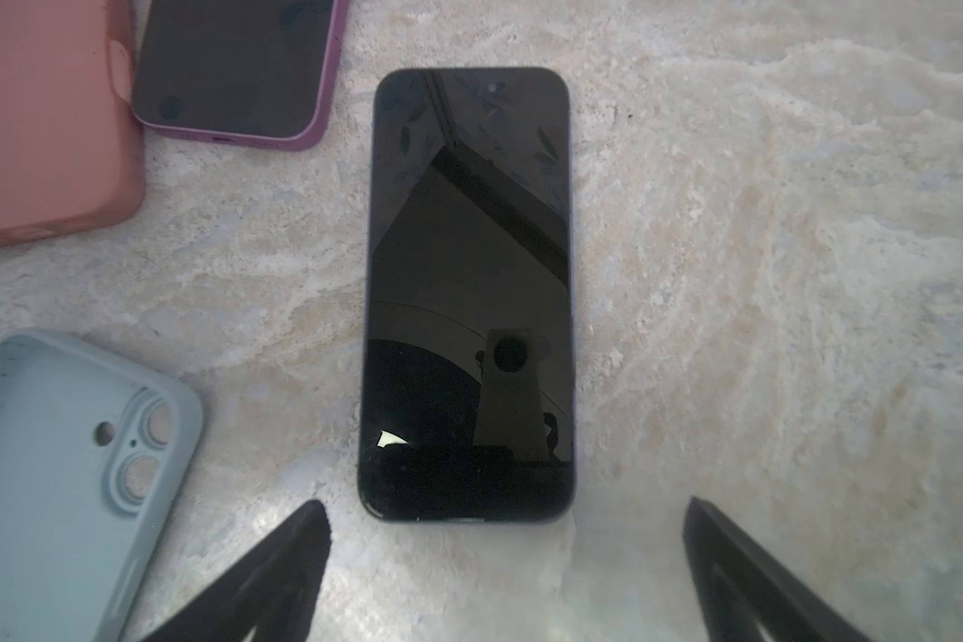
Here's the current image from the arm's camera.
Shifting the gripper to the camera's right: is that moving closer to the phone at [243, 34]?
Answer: No
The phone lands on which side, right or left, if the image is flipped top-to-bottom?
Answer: Left
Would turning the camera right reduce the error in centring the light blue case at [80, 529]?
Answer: No
